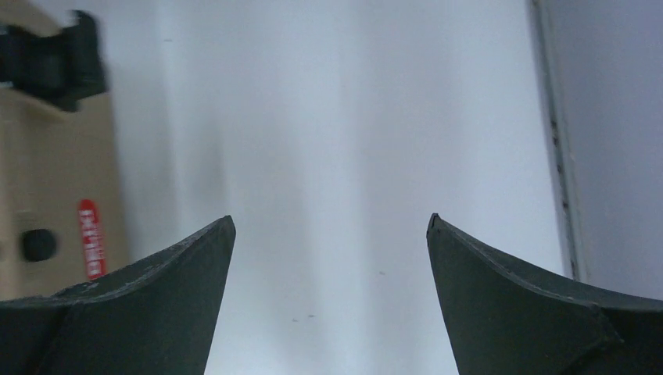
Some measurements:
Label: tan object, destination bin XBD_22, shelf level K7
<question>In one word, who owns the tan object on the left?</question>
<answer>Unknown</answer>
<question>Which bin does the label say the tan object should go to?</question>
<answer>Bin XBD_22</answer>
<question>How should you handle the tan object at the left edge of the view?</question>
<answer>Approach it slowly and grip it gently but firmly, keeping clear of the dark parts attached to it.</answer>
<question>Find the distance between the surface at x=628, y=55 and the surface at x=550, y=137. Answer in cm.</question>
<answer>11.2</answer>
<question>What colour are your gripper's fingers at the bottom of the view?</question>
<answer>Black</answer>
